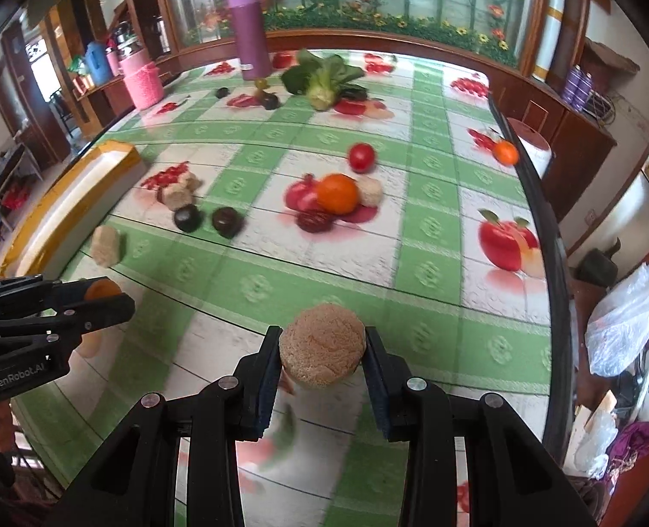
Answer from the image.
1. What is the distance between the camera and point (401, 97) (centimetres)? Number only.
36
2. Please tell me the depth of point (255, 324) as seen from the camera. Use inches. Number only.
7
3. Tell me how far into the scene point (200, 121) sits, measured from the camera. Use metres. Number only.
0.34
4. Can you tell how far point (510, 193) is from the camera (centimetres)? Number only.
25
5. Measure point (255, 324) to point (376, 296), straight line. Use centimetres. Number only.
9
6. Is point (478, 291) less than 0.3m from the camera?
yes
